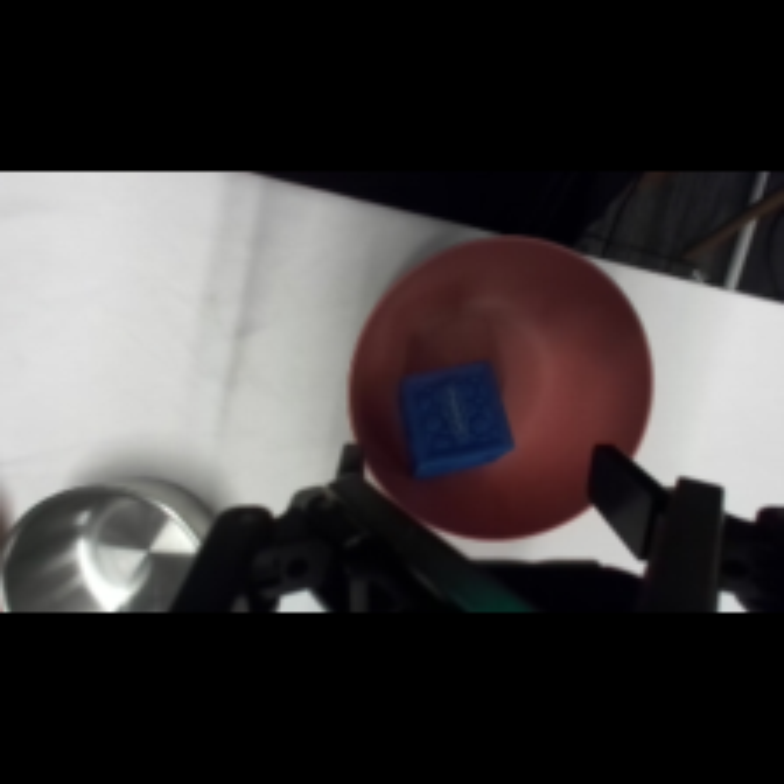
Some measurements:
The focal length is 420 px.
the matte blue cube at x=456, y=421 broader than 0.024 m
yes
